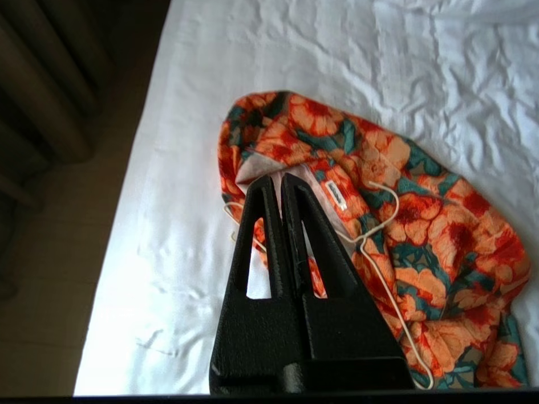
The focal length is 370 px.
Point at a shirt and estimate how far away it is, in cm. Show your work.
Location: (427, 233)
Endpoints: (237, 99), (525, 356)
Span in pixels = √((525 − 237)² + (356 − 99)²) = 386 px
Actual span ≈ 59.9 cm
Distance from the camera = focal length × actual span / span in pixels = 370 × 59.9 / 386 = 57.4 cm
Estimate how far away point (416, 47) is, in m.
0.768
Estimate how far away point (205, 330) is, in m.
0.575
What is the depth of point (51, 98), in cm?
123.0
